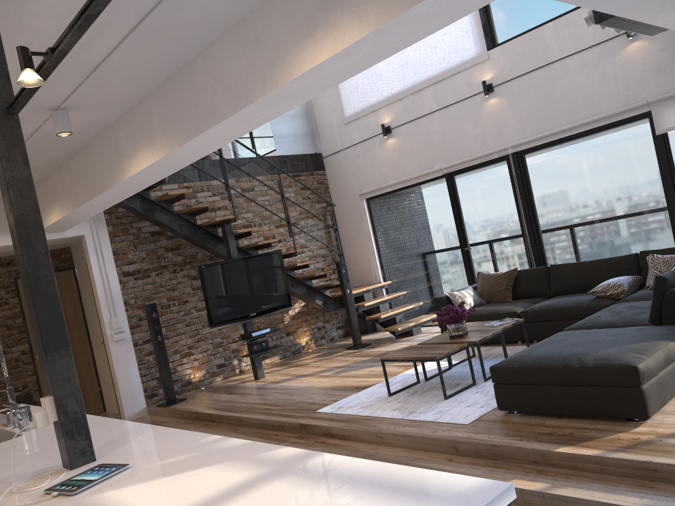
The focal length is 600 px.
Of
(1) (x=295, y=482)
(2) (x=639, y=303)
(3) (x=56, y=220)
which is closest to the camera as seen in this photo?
(1) (x=295, y=482)

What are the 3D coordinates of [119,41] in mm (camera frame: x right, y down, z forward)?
(-1165, -1132, 3252)

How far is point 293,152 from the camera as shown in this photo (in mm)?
9263

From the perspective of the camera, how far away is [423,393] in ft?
16.5

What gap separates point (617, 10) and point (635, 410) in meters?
2.14

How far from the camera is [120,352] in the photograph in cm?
716

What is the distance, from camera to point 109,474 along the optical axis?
212cm

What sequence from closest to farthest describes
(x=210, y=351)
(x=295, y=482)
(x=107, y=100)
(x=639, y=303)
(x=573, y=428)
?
(x=295, y=482) < (x=573, y=428) < (x=107, y=100) < (x=639, y=303) < (x=210, y=351)

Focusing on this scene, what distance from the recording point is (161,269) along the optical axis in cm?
765

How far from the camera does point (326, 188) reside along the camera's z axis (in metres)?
9.68

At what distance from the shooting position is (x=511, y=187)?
7.42m

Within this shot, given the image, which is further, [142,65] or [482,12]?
[482,12]

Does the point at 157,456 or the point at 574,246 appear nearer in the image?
the point at 157,456

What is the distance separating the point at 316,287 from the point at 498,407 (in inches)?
186

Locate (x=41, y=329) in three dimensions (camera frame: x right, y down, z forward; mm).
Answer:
(-1143, 298, 2337)

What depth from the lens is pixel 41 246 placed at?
2.38 m

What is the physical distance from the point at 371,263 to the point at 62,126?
19.2 ft

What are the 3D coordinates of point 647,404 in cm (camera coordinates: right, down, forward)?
(173, 85, 335)

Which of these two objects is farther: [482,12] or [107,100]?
[482,12]

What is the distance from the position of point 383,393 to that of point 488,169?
11.7 feet

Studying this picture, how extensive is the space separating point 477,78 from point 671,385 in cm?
485

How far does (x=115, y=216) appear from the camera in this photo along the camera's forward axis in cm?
736

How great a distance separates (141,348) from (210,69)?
4653 mm
